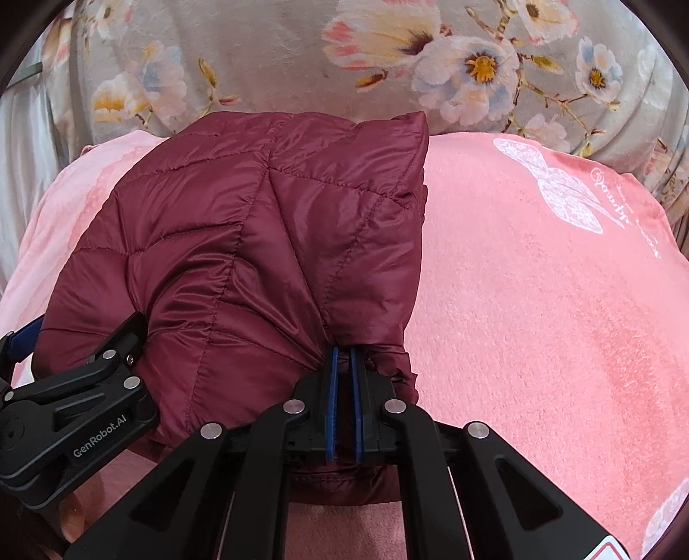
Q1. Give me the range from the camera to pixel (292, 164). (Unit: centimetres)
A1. 12.4cm.

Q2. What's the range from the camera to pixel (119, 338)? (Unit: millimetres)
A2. 94mm.

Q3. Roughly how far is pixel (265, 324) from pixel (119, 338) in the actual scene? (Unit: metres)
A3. 0.079m.

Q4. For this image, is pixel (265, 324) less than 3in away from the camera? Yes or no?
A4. No.

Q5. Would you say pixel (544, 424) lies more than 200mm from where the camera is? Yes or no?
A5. No.

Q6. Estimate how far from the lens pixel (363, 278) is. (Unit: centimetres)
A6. 10.8cm.

